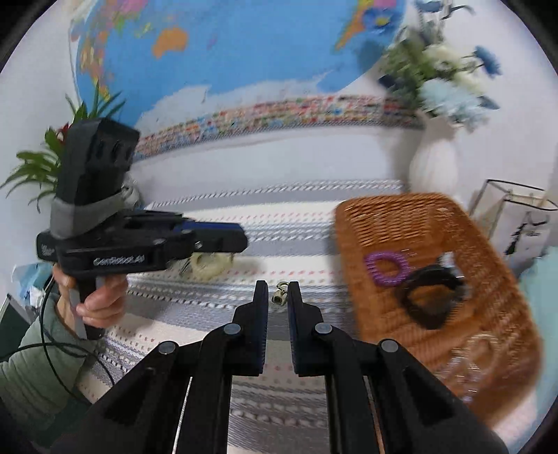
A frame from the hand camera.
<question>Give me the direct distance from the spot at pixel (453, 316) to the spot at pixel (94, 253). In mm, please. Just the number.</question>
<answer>313</answer>
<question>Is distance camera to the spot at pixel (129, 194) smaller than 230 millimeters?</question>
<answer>nope</answer>
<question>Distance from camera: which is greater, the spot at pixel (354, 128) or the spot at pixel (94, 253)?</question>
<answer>spot at pixel (354, 128)</answer>
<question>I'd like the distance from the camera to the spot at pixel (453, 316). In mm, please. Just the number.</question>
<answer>158</answer>
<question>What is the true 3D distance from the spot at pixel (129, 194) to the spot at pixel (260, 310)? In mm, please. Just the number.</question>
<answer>599</answer>
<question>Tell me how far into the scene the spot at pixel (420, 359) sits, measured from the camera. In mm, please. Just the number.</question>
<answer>140</answer>
